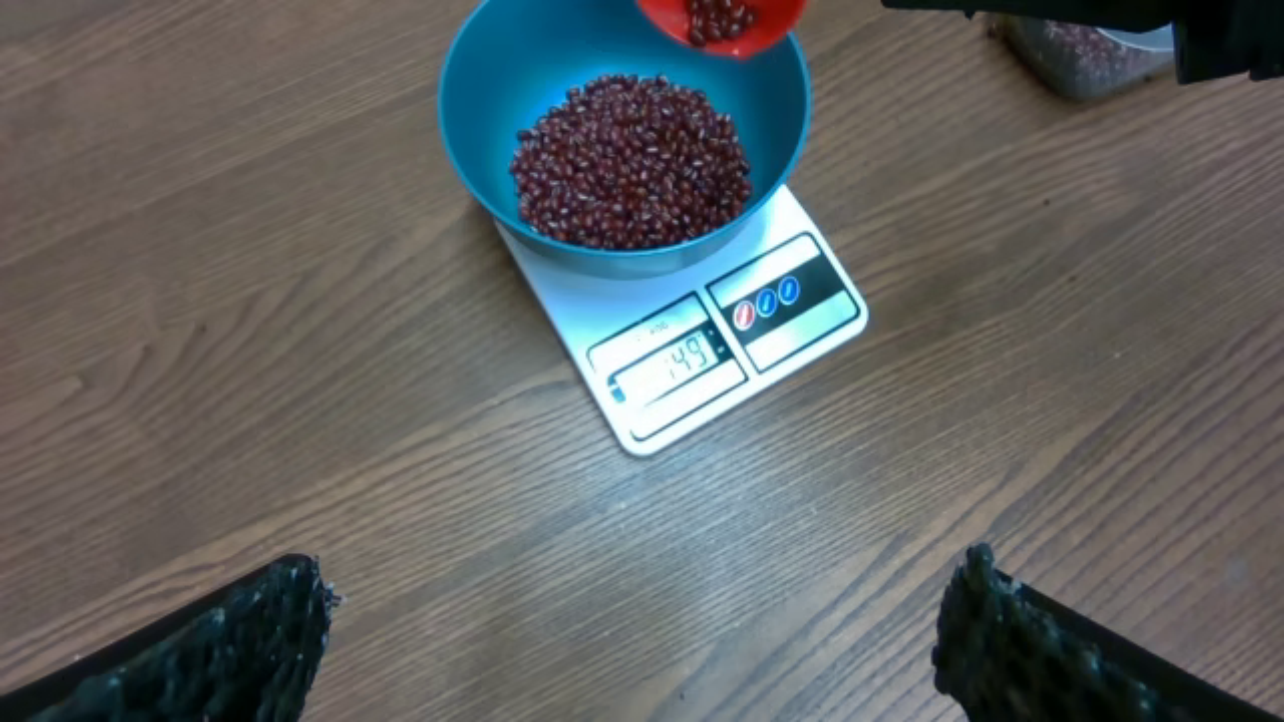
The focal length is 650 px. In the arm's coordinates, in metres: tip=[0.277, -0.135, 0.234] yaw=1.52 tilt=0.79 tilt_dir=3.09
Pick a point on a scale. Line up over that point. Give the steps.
Scale: at (689, 337)
Going straight down, the gripper lands at: (638, 591)
Gap right in the image ~ 0.025 m
Gap up in the image ~ 0.126 m
Image right, in the arm's axes = (cos(yaw), sin(yaw)) = (cos(1.52), sin(1.52)) = (0.051, 0.999)
Image up, in the arm's axes = (-sin(yaw), cos(yaw)) = (-0.999, 0.051)
Move = gap right * image right + gap up * image up = 0.025 * (0.051, 0.999) + 0.126 * (-0.999, 0.051) = (-0.125, 0.031) m
New position = tip + move = (0.277, -0.135) + (-0.125, 0.031) = (0.152, -0.104) m
Length of the move = sqrt((-0.125)**2 + 0.031**2) = 0.129 m
Lined up before the move (within 0.02 m)? 0.129 >= 0.02, so no
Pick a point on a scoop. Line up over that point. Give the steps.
Scoop: at (769, 37)
Going straight down, the gripper lands at: (638, 591)
Gap right in the image ~ 0.045 m
Gap up in the image ~ 0.193 m
Image right, in the arm's axes = (cos(yaw), sin(yaw)) = (cos(1.52), sin(1.52)) = (0.051, 0.999)
Image up, in the arm's axes = (-sin(yaw), cos(yaw)) = (-0.999, 0.051)
Move = gap right * image right + gap up * image up = 0.045 * (0.051, 0.999) + 0.193 * (-0.999, 0.051) = (-0.191, 0.055) m
New position = tip + move = (0.277, -0.135) + (-0.191, 0.055) = (0.086, -0.080) m
Length of the move = sqrt((-0.191)**2 + 0.055**2) = 0.199 m
Lined up before the move (within 0.02 m)? 0.199 >= 0.02, so no
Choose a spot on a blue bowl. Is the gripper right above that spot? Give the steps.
Blue bowl: at (536, 47)
Going straight down, the gripper lands at: (638, 591)
Gap right in the image ~ -0.058 m
Gap up in the image ~ 0.269 m
Image right, in the arm's axes = (cos(yaw), sin(yaw)) = (cos(1.52), sin(1.52)) = (0.051, 0.999)
Image up, in the arm's axes = (-sin(yaw), cos(yaw)) = (-0.999, 0.051)
Move = gap right * image right + gap up * image up = -0.058 * (0.051, 0.999) + 0.269 * (-0.999, 0.051) = (-0.272, -0.044) m
New position = tip + move = (0.277, -0.135) + (-0.272, -0.044) = (0.005, -0.179) m
Length of the move = sqrt((-0.272)**2 + (-0.044)**2) = 0.276 m
Lined up (within 0.02 m)? 0.276 >= 0.02, so no
